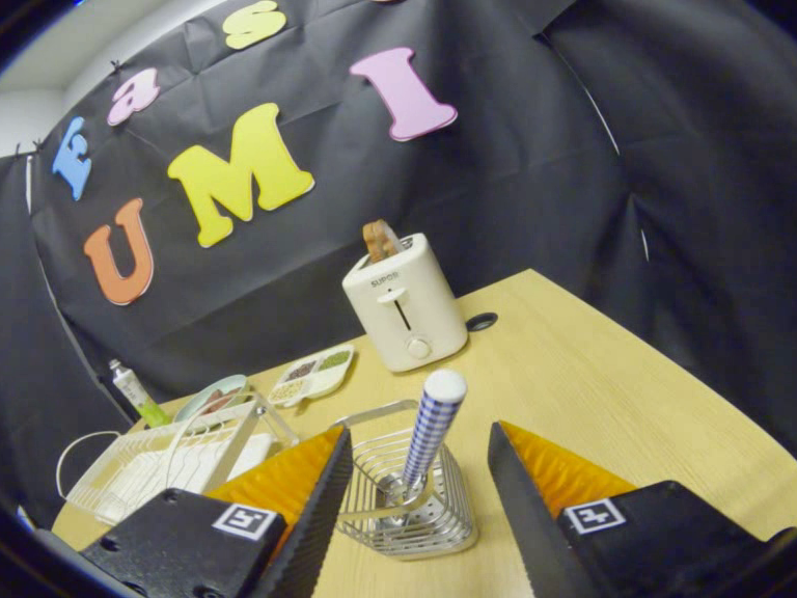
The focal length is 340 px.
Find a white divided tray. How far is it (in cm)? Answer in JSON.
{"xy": [311, 376], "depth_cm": 51.5}
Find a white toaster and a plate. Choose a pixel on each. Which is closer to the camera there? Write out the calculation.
White toaster: pixel (403, 302), depth ~ 39.2 cm
Plate: pixel (214, 399), depth ~ 59.0 cm
Comparison: 39.2 < 59.0
Closer to the camera: white toaster
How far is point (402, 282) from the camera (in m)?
0.387
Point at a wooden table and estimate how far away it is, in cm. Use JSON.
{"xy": [628, 406], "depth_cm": 20.9}
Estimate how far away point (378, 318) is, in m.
0.404
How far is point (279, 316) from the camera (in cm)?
72.9
